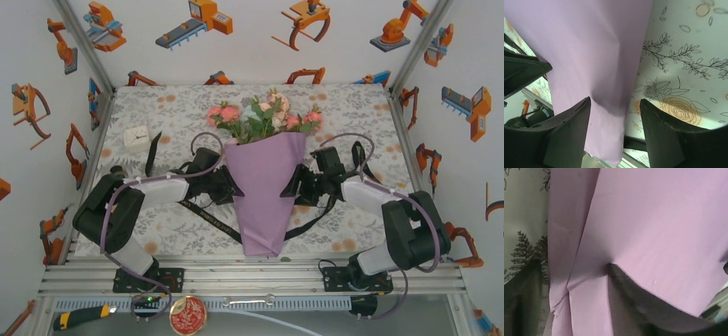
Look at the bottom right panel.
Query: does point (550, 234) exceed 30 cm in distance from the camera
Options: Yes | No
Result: No
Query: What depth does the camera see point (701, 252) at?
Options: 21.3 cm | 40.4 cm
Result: 21.3 cm
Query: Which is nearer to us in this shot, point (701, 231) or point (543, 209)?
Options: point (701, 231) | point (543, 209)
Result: point (543, 209)
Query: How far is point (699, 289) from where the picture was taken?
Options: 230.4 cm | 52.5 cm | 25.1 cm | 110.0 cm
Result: 25.1 cm
